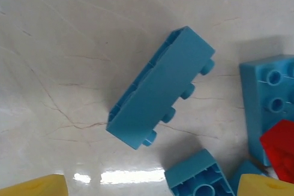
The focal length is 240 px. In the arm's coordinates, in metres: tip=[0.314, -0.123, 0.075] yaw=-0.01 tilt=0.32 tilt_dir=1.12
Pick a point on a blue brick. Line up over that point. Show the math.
Blue brick: pixel (160, 97)
Spot straight below the gripper: (139, 138)
Offset right in the image ≈ 0.009 m
Offset up in the image ≈ 0.031 m
Image right, in the arm's axes = (cos(yaw), sin(yaw)) = (cos(-0.01), sin(-0.01)) = (1.000, -0.010)
Image up, in the arm's axes = (-sin(yaw), cos(yaw)) = (0.010, 1.000)
Move = offset right × image right + offset up × image up = 0.009 × (1.000, -0.010) + 0.031 × (0.010, 1.000) = (0.009, 0.031) m
New position = tip + move = (0.314, -0.123) + (0.009, 0.031) = (0.323, -0.092) m
Distance to move = √(0.009² + 0.031²) = 0.032 m
Lined up before the move (within 0.02 m)? 0.032 ≥ 0.02, so no
